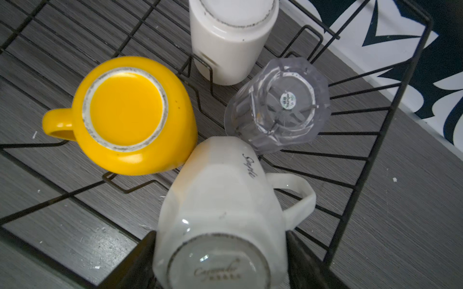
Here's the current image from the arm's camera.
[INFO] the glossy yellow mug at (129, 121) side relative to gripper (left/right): left
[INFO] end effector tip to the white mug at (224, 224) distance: 3.7 cm
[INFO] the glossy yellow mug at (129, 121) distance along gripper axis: 2.9 cm
